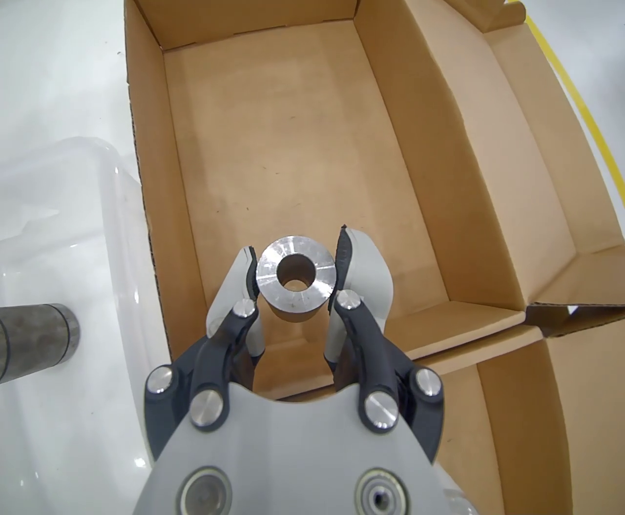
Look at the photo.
From the viewpoint of this photo, the spot at [97, 34] is 22 cm away.
From where the picture was taken, the metal sleeve at [295, 300] is about 11 cm away.
Measured from the camera, the spot at [148, 25] is 19 cm away.
Between the spot at [532, 474] and the spot at [226, 295], the one that comes first in depth is the spot at [226, 295].
